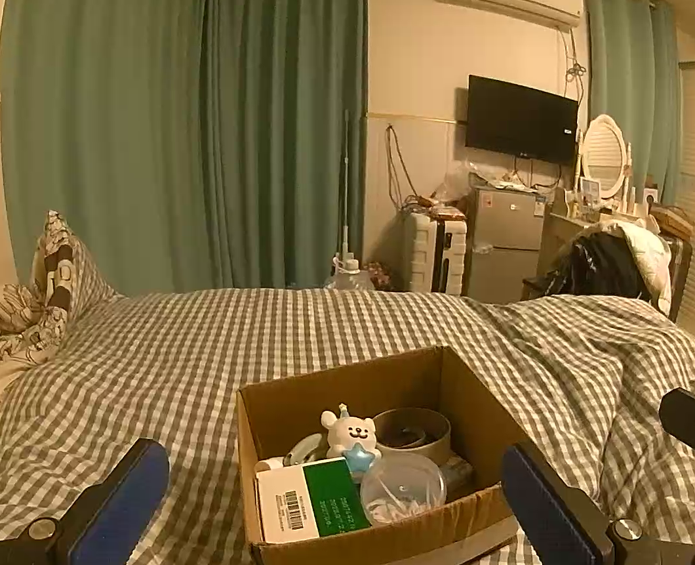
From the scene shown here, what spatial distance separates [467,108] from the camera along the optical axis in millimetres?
2146

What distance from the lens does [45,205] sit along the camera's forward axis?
0.828 metres

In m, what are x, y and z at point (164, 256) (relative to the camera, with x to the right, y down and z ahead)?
(-0.785, -0.128, 1.615)

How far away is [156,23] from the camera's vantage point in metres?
1.328

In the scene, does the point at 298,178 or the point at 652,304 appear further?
the point at 298,178

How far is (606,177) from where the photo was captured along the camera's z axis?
2.156 metres

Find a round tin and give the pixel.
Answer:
[410,434]

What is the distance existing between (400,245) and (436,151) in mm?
589

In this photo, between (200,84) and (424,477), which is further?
(200,84)

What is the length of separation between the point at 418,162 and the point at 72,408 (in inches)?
84.96

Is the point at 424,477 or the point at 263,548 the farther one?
the point at 424,477

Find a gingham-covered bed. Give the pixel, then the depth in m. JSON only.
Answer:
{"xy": [192, 364], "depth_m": 0.549}

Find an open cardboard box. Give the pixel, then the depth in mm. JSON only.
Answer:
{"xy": [382, 554], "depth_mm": 219}

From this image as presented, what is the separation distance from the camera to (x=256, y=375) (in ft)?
1.744

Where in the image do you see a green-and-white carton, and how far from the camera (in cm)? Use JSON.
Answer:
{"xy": [309, 500], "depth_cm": 26.4}

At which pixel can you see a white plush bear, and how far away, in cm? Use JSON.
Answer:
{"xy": [347, 428], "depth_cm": 34.4}

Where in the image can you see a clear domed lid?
(402,490)

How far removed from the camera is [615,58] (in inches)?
75.57

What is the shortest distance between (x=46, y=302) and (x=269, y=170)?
1.854 meters

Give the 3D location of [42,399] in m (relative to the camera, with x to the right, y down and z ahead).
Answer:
(-0.376, 0.133, 0.378)

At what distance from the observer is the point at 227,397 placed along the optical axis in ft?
1.593

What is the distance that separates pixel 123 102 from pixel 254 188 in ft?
3.722

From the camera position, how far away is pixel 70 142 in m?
0.926
